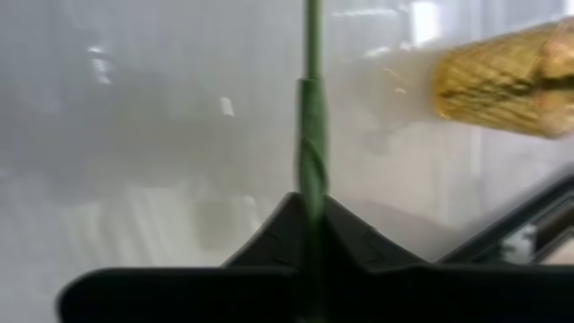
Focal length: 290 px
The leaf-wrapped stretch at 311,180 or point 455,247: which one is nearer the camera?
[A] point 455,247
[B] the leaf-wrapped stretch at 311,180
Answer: [B]
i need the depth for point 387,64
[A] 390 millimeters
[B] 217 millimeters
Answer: [B]
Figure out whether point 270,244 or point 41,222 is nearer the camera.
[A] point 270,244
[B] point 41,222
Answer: [A]
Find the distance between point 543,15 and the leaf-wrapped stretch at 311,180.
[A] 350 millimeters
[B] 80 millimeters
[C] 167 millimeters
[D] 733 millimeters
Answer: [A]
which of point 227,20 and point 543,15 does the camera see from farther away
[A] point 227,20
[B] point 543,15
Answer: [B]
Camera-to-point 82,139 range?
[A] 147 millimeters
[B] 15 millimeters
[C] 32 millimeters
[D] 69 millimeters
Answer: [A]
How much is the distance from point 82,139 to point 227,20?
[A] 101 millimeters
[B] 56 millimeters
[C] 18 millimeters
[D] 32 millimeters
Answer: [A]
